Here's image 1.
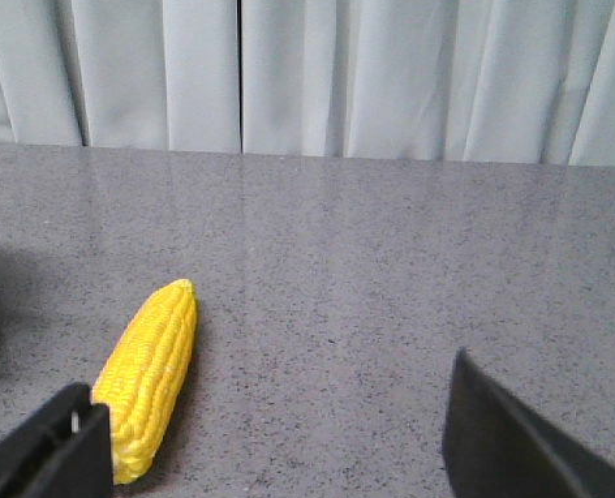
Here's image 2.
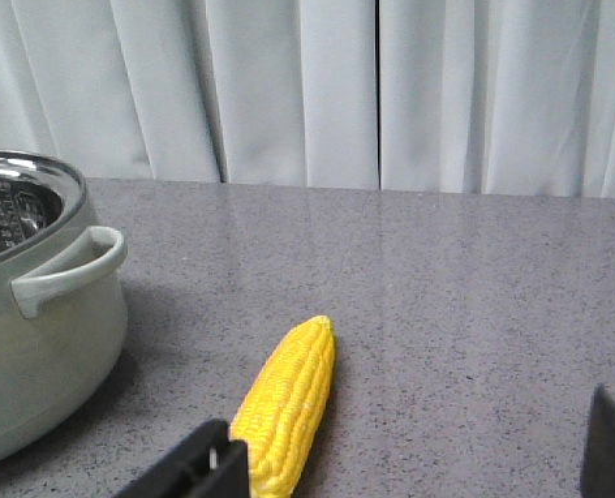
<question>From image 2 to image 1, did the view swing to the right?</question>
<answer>yes</answer>
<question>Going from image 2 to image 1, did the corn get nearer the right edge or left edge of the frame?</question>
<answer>left edge</answer>
